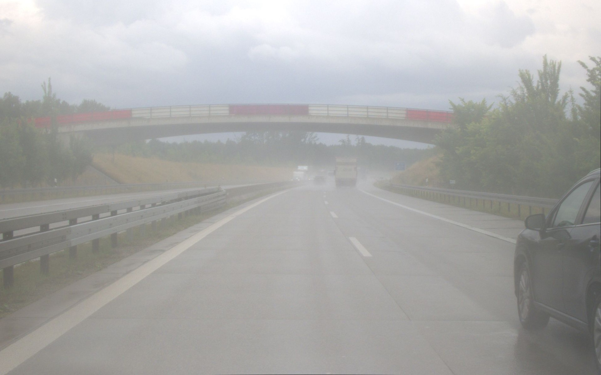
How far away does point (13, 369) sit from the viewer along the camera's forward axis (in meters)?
8.25

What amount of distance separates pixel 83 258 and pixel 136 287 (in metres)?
3.67

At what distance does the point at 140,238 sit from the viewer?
937 inches

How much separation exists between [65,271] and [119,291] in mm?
2937

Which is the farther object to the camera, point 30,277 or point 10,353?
point 30,277

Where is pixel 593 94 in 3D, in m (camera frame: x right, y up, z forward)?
(11.35, 3.41, 41.24)

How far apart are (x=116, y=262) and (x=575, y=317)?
10.9m

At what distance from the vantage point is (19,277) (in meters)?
13.7

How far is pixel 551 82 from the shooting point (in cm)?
5131

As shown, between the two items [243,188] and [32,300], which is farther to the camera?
[243,188]

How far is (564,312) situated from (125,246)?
13.8 metres

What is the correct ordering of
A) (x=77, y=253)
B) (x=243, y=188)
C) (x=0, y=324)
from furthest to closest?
(x=243, y=188) > (x=77, y=253) > (x=0, y=324)

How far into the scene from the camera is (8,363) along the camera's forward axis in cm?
843

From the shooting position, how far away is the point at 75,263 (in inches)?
677

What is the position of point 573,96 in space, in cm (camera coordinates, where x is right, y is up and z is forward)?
(1307, 411, 5098)

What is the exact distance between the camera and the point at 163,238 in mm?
24535

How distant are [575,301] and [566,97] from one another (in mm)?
43828

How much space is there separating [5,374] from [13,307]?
373 centimetres

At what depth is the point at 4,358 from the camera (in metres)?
8.78

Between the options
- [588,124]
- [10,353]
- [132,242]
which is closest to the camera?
[10,353]

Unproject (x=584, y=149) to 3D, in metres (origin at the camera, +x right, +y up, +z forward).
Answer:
(12.05, 1.43, 45.22)

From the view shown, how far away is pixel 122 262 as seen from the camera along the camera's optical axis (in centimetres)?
1820

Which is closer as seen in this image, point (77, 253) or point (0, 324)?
point (0, 324)
